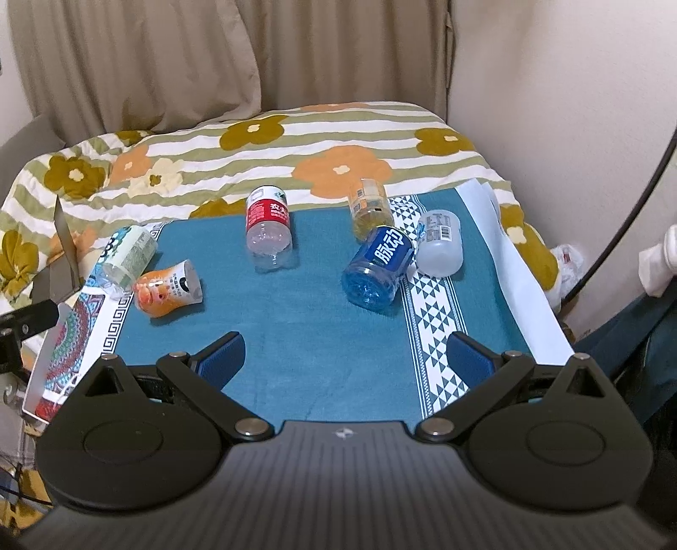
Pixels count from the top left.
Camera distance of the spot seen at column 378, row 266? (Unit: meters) 0.341
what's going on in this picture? a black gripper with open jaws faces a blue-covered surface with several plastic bottles and containers on it, with flowery striped bedding and beige curtains behind.
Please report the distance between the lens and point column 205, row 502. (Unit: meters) 0.035
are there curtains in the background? yes, there are beige curtains hanging at the back.
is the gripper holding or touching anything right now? no, the gripper's jaws are open and empty.
